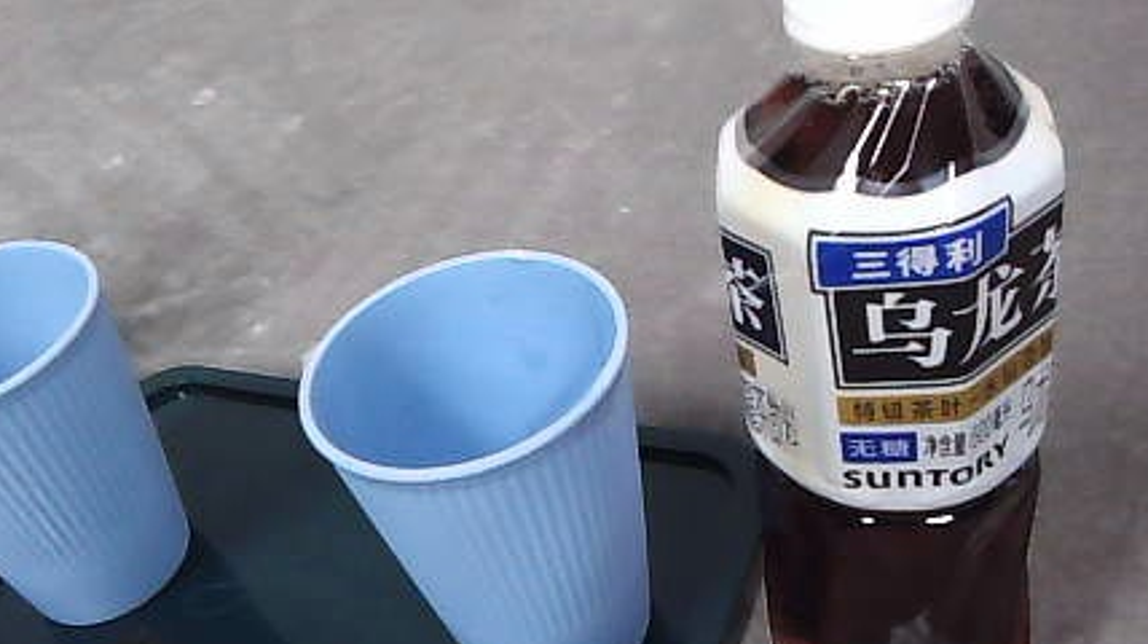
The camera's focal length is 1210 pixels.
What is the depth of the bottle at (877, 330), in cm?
22.2
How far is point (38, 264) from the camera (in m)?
0.364
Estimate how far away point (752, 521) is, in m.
0.369
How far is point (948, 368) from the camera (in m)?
0.220
